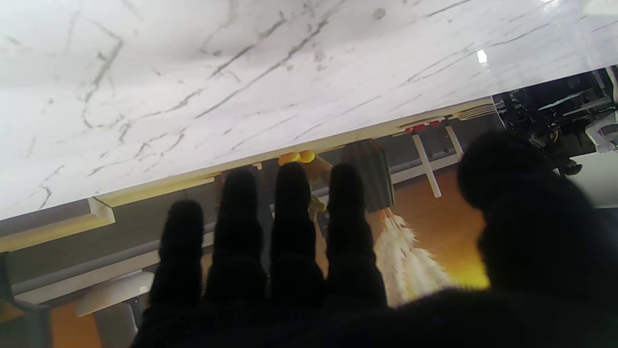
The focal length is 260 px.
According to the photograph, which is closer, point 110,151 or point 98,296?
point 110,151

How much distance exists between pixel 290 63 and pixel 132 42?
0.286ft

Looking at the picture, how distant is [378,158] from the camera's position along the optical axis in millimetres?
715

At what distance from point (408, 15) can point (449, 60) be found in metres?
0.106

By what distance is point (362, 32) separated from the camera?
0.158m

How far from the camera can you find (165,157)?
27.3 centimetres

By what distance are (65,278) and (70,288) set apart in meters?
0.022

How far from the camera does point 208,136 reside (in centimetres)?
25.1

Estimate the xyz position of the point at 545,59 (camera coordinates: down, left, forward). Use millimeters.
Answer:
(-134, -287, 302)

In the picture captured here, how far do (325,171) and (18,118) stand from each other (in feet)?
1.878

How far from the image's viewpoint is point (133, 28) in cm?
10.9

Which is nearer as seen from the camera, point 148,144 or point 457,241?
point 148,144

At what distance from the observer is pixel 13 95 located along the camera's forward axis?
0.408 feet

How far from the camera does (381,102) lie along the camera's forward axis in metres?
0.299

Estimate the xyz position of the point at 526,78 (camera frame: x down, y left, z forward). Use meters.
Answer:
(-0.136, -0.320, 0.368)

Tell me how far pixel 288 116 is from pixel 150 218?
453 millimetres

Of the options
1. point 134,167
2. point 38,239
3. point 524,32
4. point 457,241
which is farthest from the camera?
point 457,241

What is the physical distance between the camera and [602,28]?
25.1cm

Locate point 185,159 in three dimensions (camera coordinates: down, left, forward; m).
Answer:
(-0.016, 0.128, 0.294)

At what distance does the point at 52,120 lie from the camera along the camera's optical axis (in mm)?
155

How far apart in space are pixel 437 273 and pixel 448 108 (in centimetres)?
47.9

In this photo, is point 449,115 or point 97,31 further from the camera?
point 449,115

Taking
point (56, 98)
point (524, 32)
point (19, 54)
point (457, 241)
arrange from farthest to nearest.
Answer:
1. point (457, 241)
2. point (524, 32)
3. point (56, 98)
4. point (19, 54)
